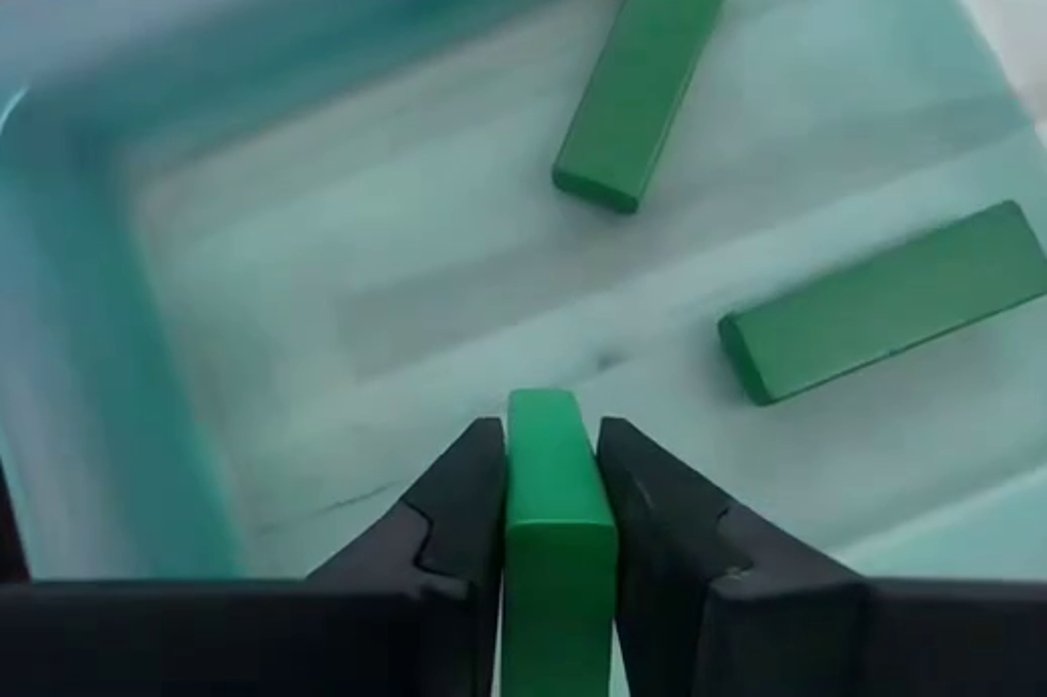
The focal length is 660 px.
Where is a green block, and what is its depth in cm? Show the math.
Position in the image: (967, 271)
Edge pixels: (735, 367), (1037, 243)
Size in pixels = √((1037 - 735)² + (367 - 243)²) = 326 px
True size ≈ 7.6 cm
Depth = focal length · true size / size in pixels = 660 · 7.6 / 326 = 15.4 cm
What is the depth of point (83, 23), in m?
0.14
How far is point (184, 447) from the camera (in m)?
0.17
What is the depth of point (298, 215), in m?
0.18
